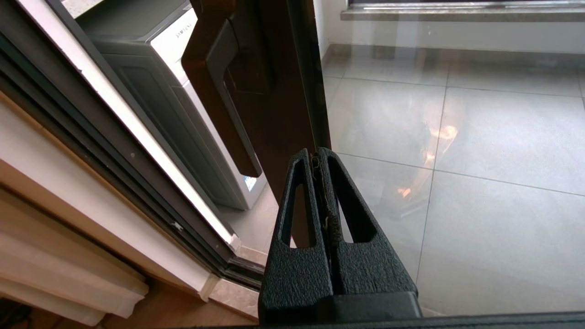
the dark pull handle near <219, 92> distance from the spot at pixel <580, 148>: 160.1 cm
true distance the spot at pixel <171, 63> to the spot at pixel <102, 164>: 32.2 cm
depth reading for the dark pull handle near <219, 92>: 19.8 cm
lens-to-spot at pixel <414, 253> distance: 108.7 cm
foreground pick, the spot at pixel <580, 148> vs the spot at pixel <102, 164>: the spot at pixel <102, 164>
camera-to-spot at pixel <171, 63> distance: 78.6 cm
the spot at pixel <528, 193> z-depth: 113.1 cm
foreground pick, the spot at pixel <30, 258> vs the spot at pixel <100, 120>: the spot at pixel <100, 120>
